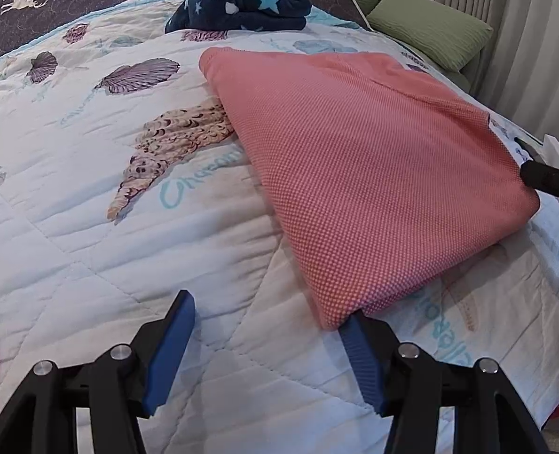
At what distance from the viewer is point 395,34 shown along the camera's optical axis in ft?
3.117

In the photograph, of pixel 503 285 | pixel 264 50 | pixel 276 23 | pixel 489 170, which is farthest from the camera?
pixel 276 23

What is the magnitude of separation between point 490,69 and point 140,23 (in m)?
1.344

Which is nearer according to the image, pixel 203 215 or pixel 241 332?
pixel 241 332

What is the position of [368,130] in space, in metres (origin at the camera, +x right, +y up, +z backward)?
(0.054, 0.057, -0.160)

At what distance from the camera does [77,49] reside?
0.528 metres

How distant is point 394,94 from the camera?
0.205 m

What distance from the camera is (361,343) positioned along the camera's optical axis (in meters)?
0.087

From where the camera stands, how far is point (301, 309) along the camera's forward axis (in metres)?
0.127

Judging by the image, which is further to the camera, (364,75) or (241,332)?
(364,75)

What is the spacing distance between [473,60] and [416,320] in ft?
3.992

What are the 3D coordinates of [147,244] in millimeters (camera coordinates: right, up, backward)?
(-71, -10, -143)

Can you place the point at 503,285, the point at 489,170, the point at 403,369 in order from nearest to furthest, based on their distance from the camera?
the point at 403,369 < the point at 503,285 < the point at 489,170

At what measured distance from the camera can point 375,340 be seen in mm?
84

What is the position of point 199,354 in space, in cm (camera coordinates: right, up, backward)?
(-3.3, -5.4, -11.1)

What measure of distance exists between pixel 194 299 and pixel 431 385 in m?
0.104

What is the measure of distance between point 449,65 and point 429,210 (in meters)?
1.023

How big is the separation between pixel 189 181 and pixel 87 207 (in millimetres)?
72

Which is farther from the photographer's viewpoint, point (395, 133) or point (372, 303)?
point (395, 133)

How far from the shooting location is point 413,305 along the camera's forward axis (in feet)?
0.426

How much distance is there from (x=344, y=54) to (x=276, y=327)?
28.9 centimetres

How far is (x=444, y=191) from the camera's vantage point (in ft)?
0.464

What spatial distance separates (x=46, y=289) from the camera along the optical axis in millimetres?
119
